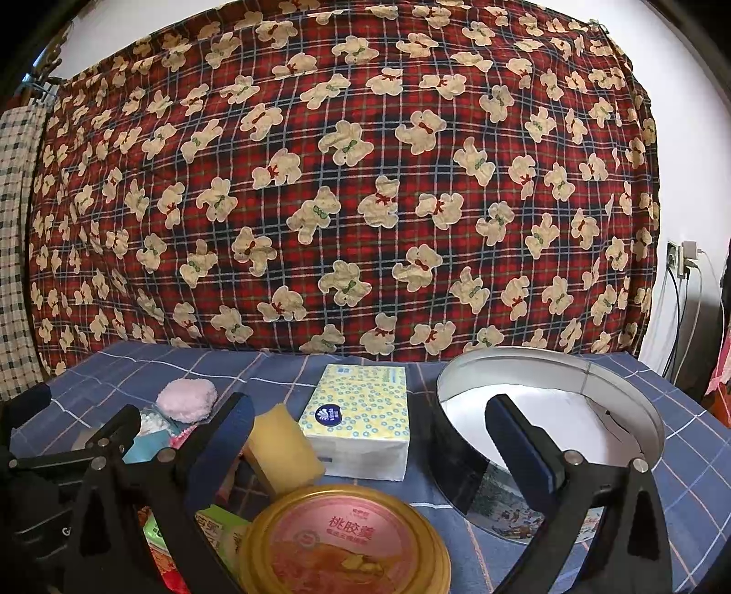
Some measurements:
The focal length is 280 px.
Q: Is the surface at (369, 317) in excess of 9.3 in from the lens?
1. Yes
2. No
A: 1
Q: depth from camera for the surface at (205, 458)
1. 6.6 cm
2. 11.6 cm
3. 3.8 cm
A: 1
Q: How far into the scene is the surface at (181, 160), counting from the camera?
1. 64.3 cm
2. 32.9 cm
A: 2
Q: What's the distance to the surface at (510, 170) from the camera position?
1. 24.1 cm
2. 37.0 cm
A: 2
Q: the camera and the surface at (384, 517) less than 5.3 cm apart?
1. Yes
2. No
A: 2
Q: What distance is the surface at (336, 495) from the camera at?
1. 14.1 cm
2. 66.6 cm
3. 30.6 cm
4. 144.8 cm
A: 1
